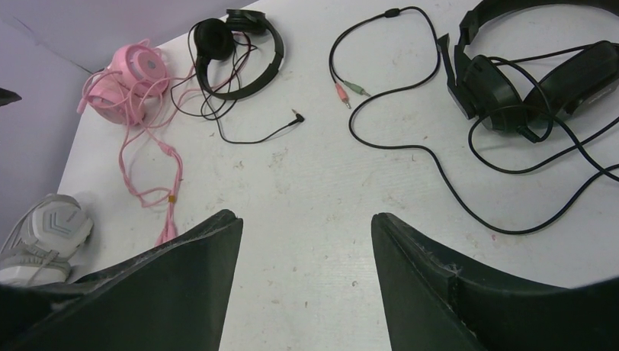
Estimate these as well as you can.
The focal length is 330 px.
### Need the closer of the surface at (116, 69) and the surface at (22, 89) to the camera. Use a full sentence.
In the depth comparison of the surface at (116, 69) and the surface at (22, 89), the closer one is the surface at (116, 69).

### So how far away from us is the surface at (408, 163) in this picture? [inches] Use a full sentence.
The surface at (408, 163) appears at a camera distance of 15.1 inches.

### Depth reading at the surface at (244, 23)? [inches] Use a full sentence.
The surface at (244, 23) is at a depth of 21.8 inches.

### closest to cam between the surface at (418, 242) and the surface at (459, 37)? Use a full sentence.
When the surface at (418, 242) and the surface at (459, 37) are compared by distance to the camera, the closer is the surface at (418, 242).

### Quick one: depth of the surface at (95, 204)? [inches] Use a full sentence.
The distance between the lens and the surface at (95, 204) is 25.6 inches.

